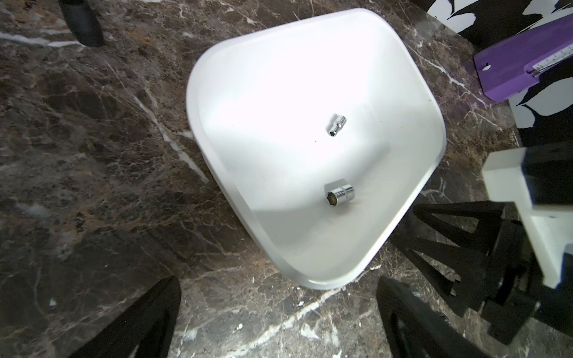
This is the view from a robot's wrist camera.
- Using screen coordinates where y increases downward, is the dy needed to move a cursor from the fat socket at pixel x=339, y=196 to the small socket at pixel x=335, y=124 negative or positive?
(A) positive
(B) negative
- (B) negative
- To grab the small socket at pixel x=335, y=124, should the gripper head right or left in the camera's view?
(A) left
(B) right
- (B) right
